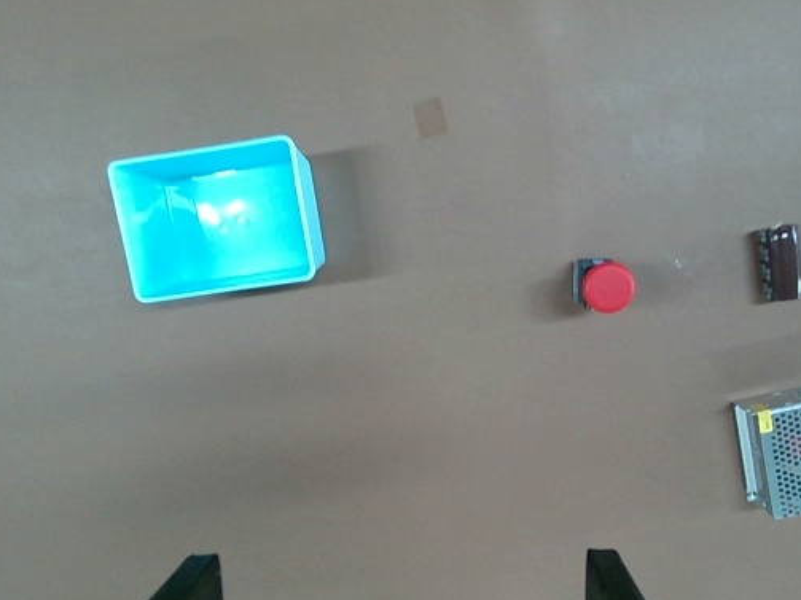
Robot, how far up or down in your own frame do you need to shift to line up with the cyan box at pixel (214, 217)? Use a full sentence. -> In the eye-in-hand camera, the up/down gap between the gripper's aim and the cyan box at pixel (214, 217) is 13.0 cm up.
Advance the TCP 20 cm along its approach direction: would it remain short of the cyan box at pixel (214, 217)? Answer yes or no. -> yes
Current distance from fingertips to the red button at pixel (609, 287)? Use a full sentence. -> From the fingertips, the distance to the red button at pixel (609, 287) comes to 33.3 cm.
